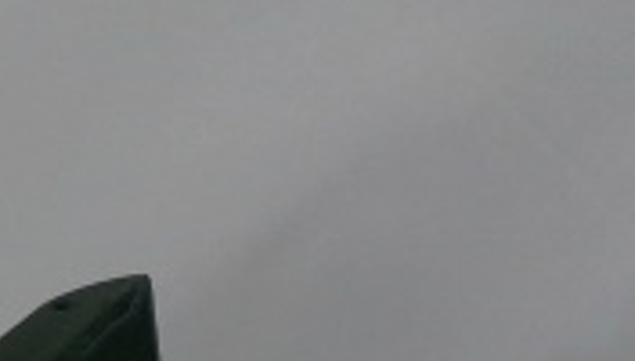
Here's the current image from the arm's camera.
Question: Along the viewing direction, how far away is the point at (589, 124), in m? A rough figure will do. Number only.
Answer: 0.17

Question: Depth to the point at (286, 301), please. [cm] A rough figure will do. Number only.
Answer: 18

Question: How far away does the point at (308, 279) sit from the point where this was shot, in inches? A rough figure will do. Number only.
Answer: 7

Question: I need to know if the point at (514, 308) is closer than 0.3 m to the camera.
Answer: Yes

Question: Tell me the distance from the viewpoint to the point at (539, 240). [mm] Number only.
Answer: 161

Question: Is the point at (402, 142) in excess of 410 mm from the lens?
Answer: No

